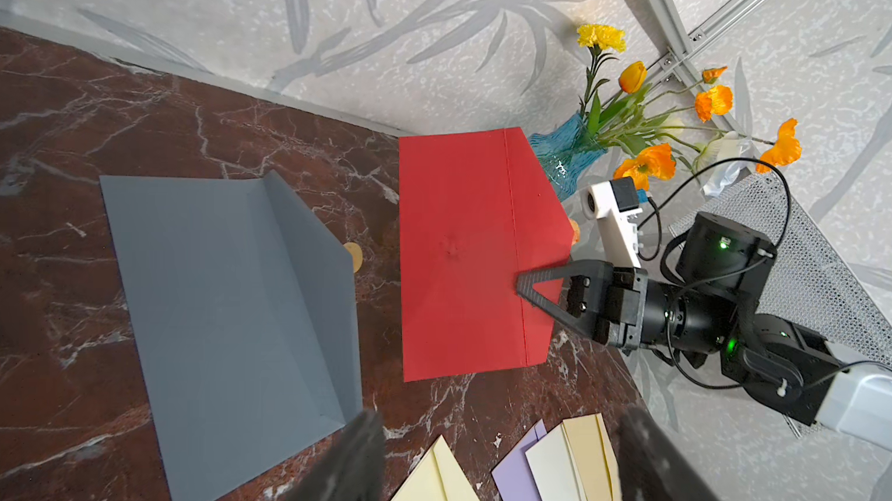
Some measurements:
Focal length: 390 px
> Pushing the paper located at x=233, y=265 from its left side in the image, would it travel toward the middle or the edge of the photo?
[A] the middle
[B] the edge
A
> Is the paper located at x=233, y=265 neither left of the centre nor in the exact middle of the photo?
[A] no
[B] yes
A
